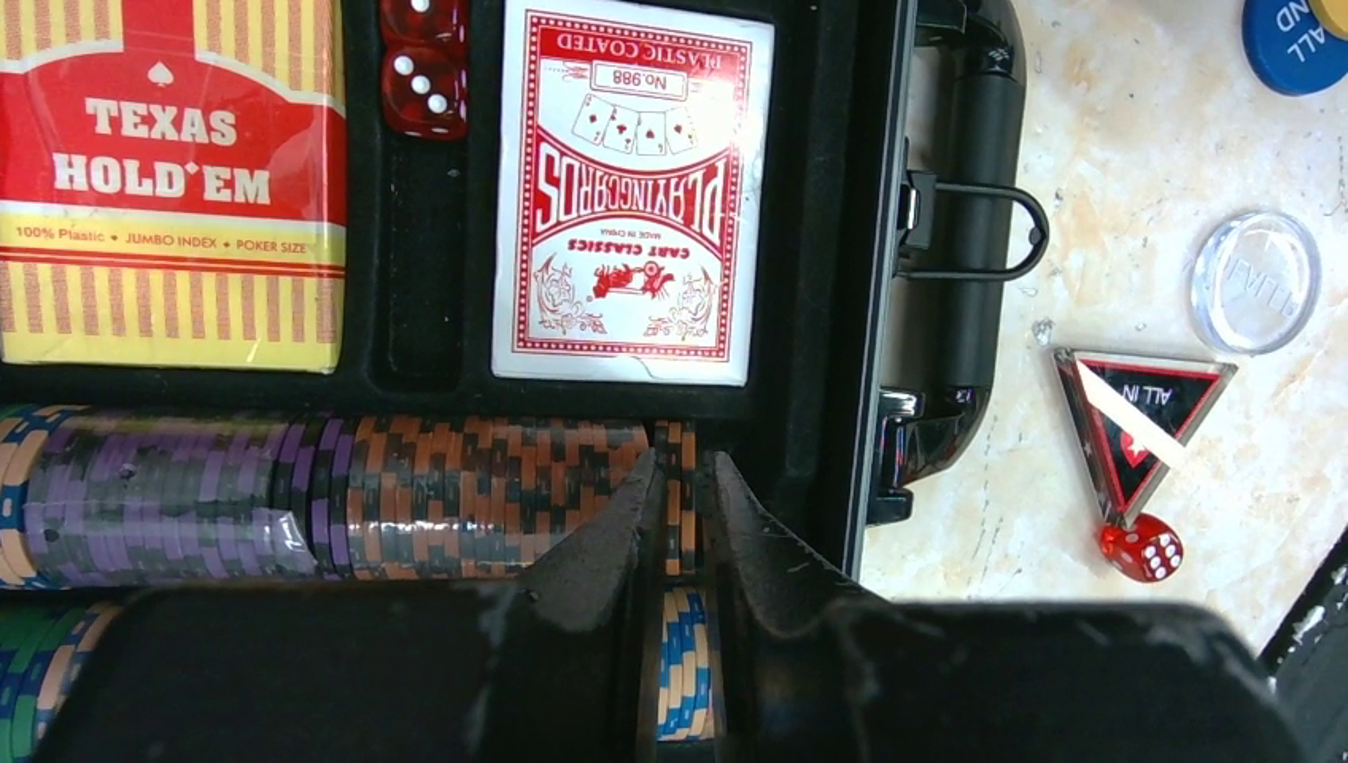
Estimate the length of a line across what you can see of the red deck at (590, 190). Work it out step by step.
True size ≈ 6.3 cm
Endpoints: (499, 186), (757, 198)
Size in the image = √((757 − 499)² + (198 − 186)²) = 258 px
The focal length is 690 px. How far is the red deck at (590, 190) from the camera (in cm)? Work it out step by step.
Depth = focal length × true size ÷ size in the image = 690 × 6.3 ÷ 258 = 16.8 cm
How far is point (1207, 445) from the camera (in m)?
0.250
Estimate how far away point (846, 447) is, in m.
0.165
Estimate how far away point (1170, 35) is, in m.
0.223
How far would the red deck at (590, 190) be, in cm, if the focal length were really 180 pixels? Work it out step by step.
Depth = focal length × true size ÷ size in the image = 180 × 6.3 ÷ 258 = 4.4 cm
